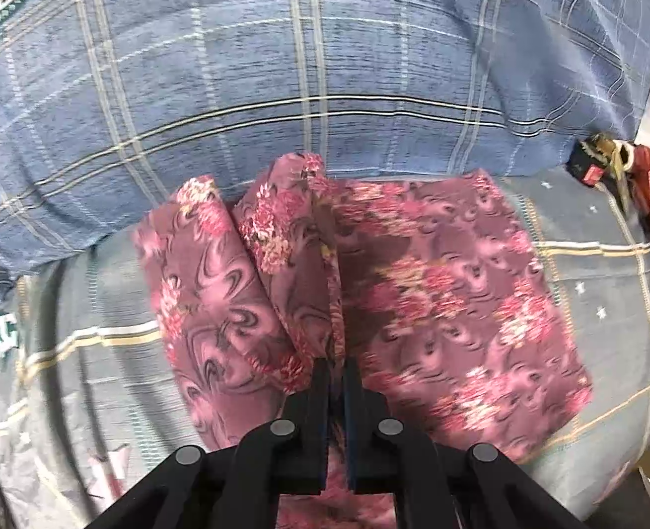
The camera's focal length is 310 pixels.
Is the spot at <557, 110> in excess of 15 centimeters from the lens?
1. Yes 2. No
1. Yes

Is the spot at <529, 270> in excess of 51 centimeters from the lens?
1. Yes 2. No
2. No

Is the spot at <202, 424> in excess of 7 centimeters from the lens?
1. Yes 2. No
1. Yes

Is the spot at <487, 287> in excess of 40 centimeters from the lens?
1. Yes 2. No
2. No

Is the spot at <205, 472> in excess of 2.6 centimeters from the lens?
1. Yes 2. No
1. Yes

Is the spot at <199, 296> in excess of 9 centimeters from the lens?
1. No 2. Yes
2. Yes

